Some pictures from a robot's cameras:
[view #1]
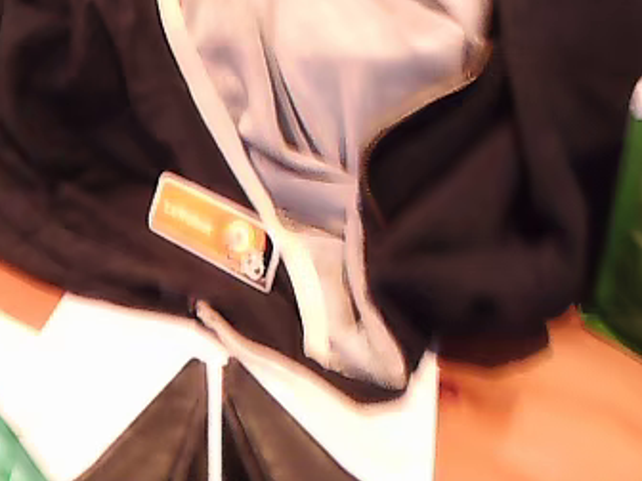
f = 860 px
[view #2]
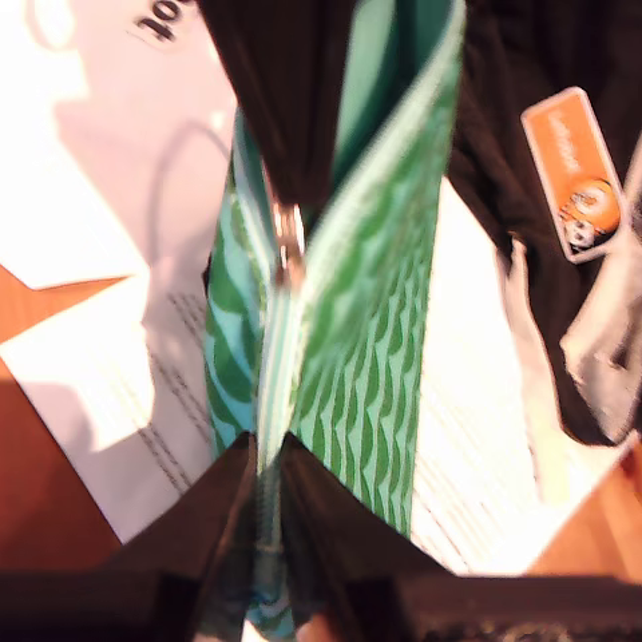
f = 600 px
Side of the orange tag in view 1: left.
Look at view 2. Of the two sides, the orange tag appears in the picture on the right.
